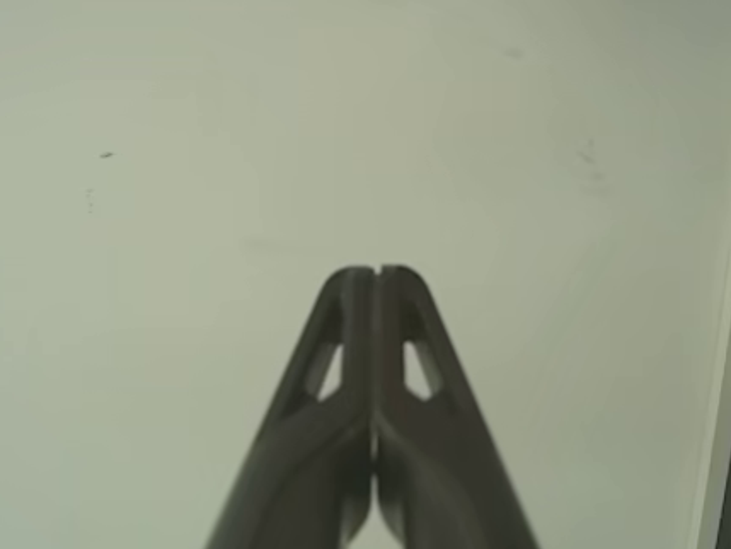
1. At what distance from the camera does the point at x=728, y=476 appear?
around 81.8 centimetres
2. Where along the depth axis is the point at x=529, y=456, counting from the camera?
around 79.4 centimetres
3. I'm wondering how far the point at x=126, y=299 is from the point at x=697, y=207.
around 49.1 centimetres
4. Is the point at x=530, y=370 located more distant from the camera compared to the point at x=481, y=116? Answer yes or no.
yes
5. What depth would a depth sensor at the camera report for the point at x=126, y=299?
around 68.8 centimetres
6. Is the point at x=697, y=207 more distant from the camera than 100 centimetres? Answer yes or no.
no
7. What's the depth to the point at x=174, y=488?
around 77.5 centimetres
